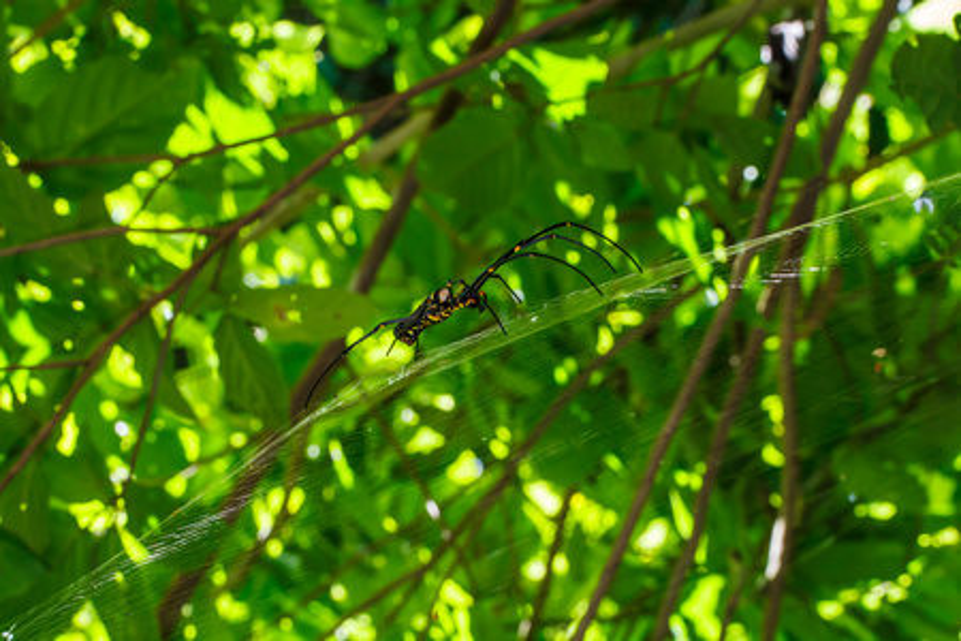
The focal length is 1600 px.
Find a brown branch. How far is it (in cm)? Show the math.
Position in the image: (206, 152)
Edge pixels: (22, 169), (389, 97)
Apparent span = sqrt((389 - 22)**2 + (169 - 97)**2) = 374 px
Actual span ~ 19.3 cm
Depth = focal length * actual span / apparent span = 1600 * 19.3 / 374 = 82.6 cm
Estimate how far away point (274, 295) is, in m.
0.80
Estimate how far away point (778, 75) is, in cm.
108.5
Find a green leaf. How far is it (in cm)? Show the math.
Position in the image: (112, 110)
Edge pixels: (26, 135), (197, 84)
Apparent span = sqrt((197 - 26)**2 + (135 - 84)**2) = 178 px
Actual span ~ 9.2 cm
Depth = focal length * actual span / apparent span = 1600 * 9.2 / 178 = 82.7 cm
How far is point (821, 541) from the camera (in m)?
0.54
